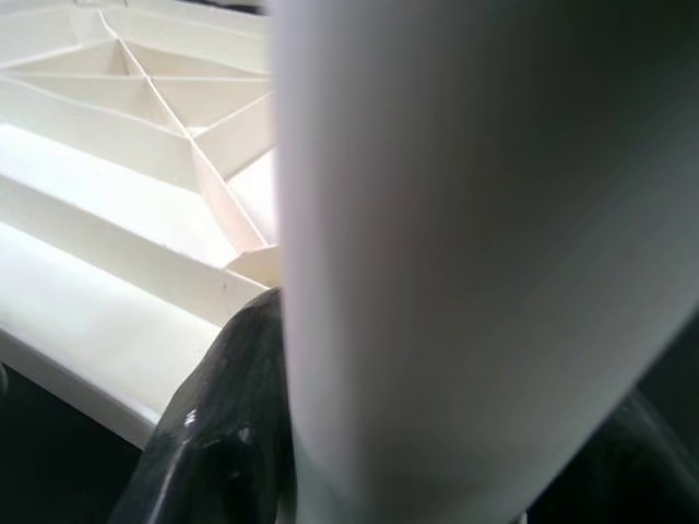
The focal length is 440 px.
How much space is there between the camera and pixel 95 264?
0.163 m

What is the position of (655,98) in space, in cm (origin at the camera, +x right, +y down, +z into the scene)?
(2.9, -1.5, 4.2)

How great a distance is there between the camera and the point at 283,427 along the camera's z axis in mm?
60

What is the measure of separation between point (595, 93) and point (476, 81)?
1.1 cm

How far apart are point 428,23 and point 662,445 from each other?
0.059 m

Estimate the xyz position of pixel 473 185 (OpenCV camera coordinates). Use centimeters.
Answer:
(1.3, -0.8, 4.6)

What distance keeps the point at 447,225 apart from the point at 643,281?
26 millimetres

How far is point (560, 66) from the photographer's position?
0.041m

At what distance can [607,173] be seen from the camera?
0.145ft

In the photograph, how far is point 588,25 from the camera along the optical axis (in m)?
0.039

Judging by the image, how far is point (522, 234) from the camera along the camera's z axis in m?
0.047

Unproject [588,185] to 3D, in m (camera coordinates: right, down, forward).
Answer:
(0.024, -0.007, 0.045)

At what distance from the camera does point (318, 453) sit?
0.061 m

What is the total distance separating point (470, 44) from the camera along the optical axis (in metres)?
0.041

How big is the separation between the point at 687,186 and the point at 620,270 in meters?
0.011

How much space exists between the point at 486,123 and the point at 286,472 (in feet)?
0.170

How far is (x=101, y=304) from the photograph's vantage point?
0.495ft

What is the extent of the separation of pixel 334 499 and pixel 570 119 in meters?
0.055

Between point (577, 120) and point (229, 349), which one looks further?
point (229, 349)

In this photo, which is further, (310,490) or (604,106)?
(310,490)

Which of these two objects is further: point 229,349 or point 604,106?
point 229,349
